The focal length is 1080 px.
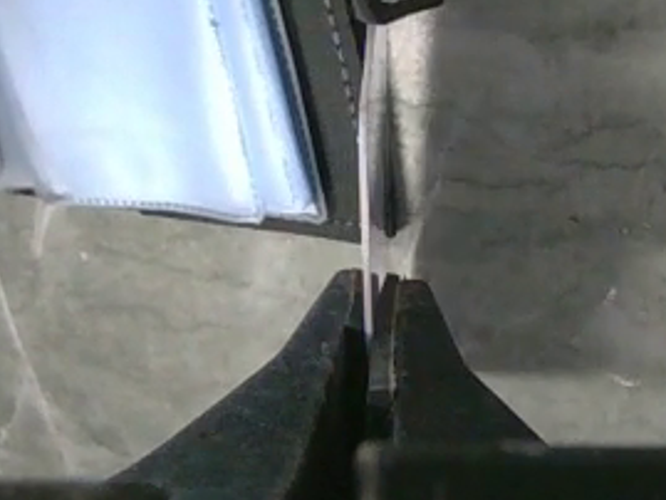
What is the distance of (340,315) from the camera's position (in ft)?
0.427

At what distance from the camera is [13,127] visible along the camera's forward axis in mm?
211

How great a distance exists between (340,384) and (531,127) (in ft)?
0.219

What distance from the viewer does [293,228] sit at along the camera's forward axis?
195mm

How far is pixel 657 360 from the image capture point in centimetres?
16.6

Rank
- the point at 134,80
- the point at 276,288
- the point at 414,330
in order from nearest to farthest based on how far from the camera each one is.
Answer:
the point at 414,330
the point at 134,80
the point at 276,288

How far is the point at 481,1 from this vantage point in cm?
15.2

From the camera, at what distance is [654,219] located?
0.506 ft

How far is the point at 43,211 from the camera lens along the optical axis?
0.778 ft

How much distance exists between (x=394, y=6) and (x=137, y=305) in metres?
0.113

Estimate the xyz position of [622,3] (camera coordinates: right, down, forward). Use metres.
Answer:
(0.039, -0.033, 0.141)

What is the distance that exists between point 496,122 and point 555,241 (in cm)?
2.1

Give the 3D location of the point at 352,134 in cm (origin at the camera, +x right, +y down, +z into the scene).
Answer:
(0.3, -1.8, 17.0)

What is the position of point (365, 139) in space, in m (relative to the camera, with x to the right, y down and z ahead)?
(0.005, -0.018, 0.170)

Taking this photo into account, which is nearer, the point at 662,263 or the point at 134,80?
the point at 662,263

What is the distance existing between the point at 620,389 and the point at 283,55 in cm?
7.6

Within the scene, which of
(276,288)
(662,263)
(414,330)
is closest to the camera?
(414,330)

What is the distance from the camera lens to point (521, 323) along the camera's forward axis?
0.583 feet

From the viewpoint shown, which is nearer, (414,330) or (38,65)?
(414,330)

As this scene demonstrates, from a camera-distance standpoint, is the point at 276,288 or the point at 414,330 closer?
the point at 414,330

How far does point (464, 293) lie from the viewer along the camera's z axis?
0.593 ft

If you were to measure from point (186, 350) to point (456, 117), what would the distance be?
0.306ft
